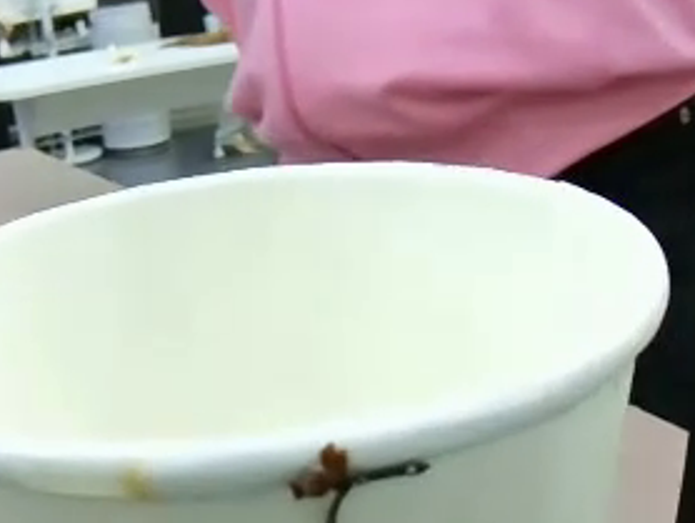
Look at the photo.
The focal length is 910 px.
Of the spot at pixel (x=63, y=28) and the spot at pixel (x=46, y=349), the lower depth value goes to the spot at pixel (x=46, y=349).
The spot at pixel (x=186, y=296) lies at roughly 5.3 inches from the camera.
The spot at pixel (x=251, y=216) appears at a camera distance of 5.4 inches.
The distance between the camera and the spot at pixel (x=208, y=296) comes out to 5.4 inches.
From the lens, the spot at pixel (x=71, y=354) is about 4.9 inches away.
